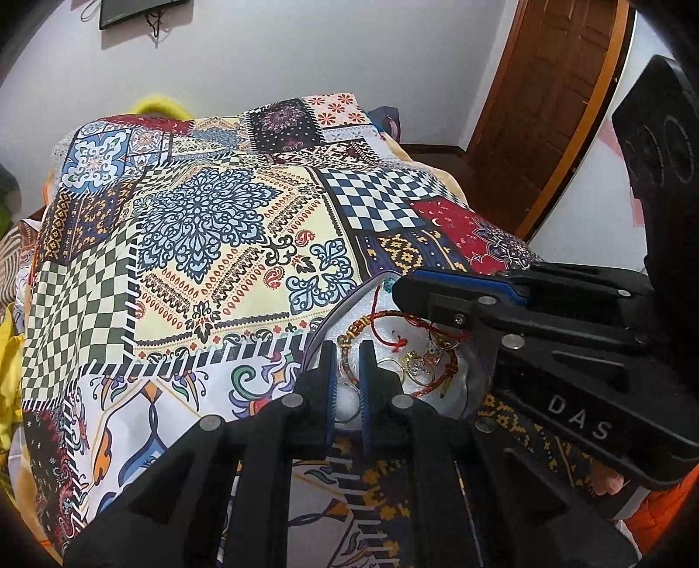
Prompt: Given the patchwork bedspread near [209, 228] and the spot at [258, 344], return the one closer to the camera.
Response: The spot at [258, 344]

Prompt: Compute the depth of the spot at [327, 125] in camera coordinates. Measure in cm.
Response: 51.6 cm

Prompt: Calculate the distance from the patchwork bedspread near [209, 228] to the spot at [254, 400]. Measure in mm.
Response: 132 mm

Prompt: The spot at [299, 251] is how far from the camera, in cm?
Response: 19.5 cm

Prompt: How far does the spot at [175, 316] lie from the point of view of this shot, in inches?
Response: 5.9 in

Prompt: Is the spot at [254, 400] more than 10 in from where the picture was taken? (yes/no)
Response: No

